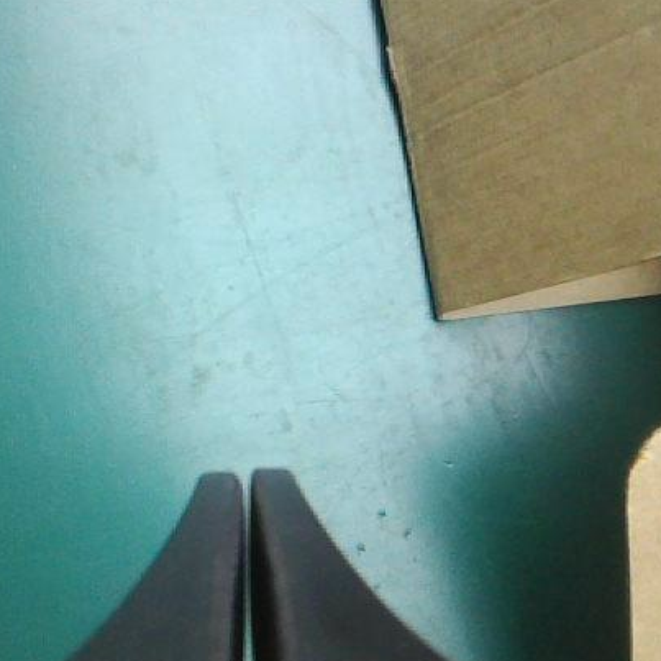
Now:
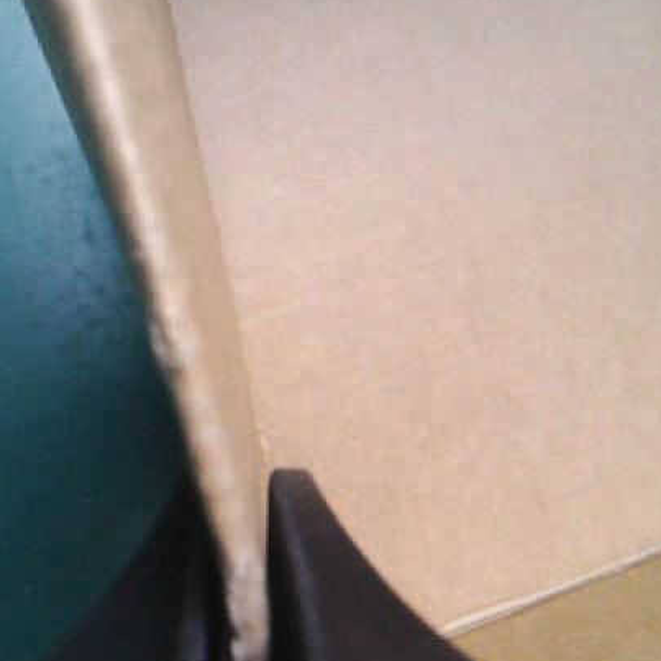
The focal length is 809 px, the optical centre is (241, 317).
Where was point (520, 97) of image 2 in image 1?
out of view
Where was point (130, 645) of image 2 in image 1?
on the gripper
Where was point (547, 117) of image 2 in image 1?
out of view
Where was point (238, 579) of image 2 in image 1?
moved
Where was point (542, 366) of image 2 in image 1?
out of view
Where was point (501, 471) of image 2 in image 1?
out of view
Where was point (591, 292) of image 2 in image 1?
out of view
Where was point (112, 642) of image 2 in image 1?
on the gripper
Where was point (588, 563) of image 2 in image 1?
out of view
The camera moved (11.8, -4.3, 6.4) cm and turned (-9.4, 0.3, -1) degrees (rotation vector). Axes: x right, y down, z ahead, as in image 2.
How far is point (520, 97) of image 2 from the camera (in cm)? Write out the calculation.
Match in image 1: out of view, so can't triangulate
Depth by eye ≈ 22.0 cm
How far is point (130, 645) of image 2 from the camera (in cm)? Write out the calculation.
Match in image 1: it moves with the camera, so can't triangulate
Depth by eye ≈ 7.4 cm
